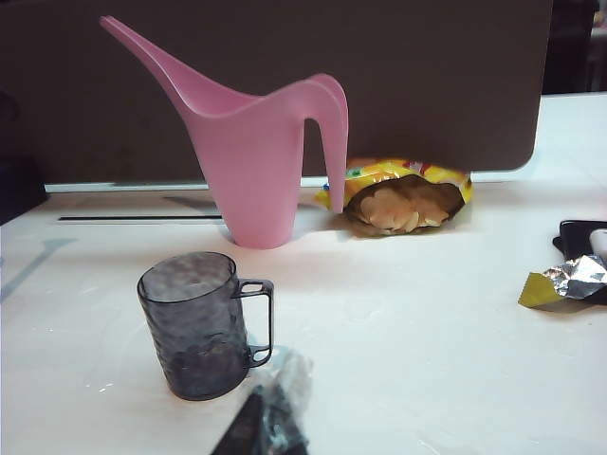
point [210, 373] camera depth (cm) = 34.3
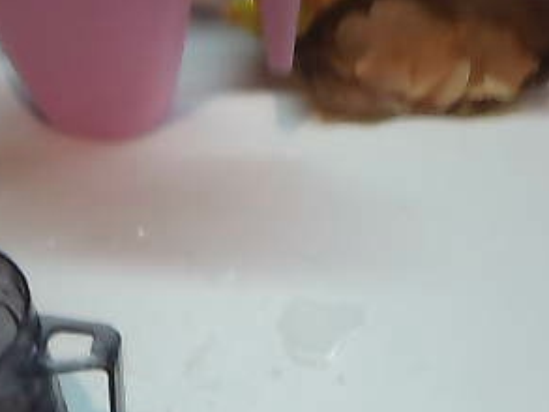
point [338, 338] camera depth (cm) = 39.5
